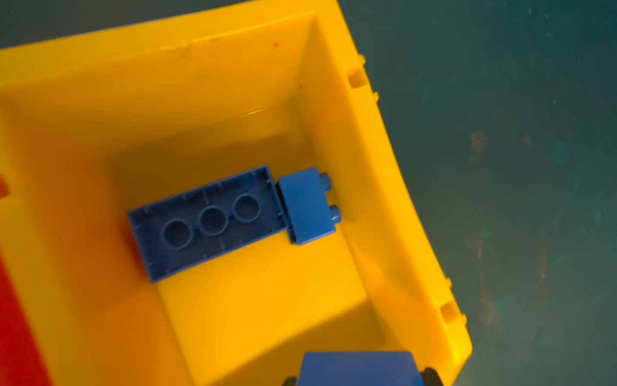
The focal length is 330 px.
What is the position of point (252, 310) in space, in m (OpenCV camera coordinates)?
(-0.027, 0.057, 0.178)

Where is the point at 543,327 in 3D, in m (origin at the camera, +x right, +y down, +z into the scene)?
(0.160, 0.085, 0.206)

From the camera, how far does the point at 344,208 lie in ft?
0.57

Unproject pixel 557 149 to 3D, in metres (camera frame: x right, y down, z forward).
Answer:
(0.183, -0.029, 0.221)

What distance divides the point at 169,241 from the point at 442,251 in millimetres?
154

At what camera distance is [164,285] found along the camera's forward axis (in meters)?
0.17

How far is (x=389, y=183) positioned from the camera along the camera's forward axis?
4.93 inches

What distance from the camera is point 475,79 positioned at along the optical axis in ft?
0.71

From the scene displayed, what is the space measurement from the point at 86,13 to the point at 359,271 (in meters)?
0.19

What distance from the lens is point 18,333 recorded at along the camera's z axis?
0.355ft

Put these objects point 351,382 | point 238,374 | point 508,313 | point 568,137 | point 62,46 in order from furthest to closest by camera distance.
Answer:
point 568,137 > point 508,313 > point 238,374 > point 62,46 > point 351,382

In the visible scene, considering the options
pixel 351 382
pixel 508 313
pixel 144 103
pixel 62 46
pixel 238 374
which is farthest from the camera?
pixel 508 313

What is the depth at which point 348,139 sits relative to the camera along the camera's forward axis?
0.14 meters

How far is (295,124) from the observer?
0.631ft

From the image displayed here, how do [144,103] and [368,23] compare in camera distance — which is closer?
[144,103]

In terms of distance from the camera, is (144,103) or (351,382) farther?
(144,103)

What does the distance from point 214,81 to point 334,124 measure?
0.05 m

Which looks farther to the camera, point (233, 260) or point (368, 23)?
point (368, 23)

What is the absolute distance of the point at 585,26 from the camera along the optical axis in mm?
236

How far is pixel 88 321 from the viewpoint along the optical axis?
4.58 inches

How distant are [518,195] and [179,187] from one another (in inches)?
8.34

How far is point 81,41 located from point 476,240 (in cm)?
21.6

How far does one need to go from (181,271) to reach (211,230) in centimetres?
2.2
